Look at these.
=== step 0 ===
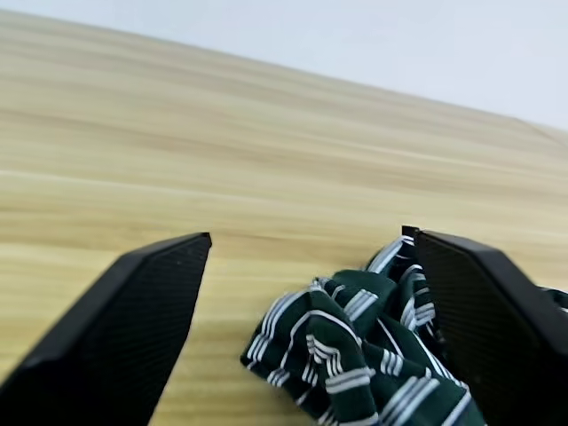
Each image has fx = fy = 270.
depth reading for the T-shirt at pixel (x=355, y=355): 4.9 inches.
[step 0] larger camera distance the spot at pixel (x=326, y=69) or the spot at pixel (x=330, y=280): The spot at pixel (x=326, y=69).
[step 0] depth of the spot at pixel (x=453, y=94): 25.5 inches.
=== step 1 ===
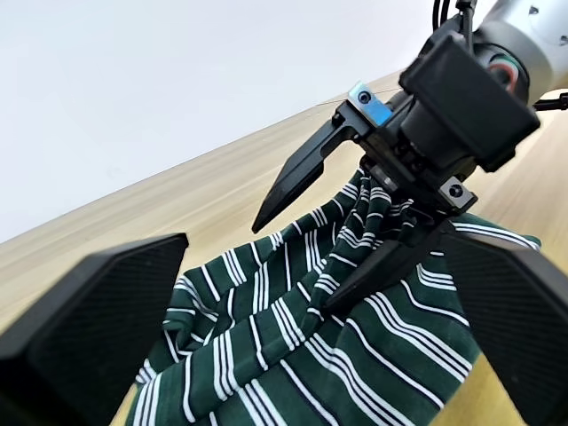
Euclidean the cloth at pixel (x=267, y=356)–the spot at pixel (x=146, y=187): 19.5 inches.
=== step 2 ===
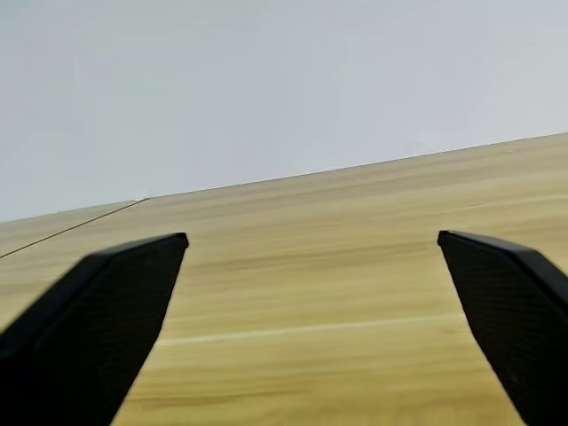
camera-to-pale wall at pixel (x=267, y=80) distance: 21.2 inches.
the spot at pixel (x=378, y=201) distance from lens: 15.5 inches.
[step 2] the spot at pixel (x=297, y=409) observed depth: 5.4 inches.
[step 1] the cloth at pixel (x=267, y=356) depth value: 7.1 inches.
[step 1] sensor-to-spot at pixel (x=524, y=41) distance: 6.0 inches.
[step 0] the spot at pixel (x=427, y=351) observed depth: 5.9 inches.
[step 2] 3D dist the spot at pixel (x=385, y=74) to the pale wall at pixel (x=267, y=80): 9.2 inches.
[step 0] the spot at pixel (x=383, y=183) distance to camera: 13.4 inches.
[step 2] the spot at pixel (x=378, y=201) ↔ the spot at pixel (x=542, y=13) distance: 19.3 inches.
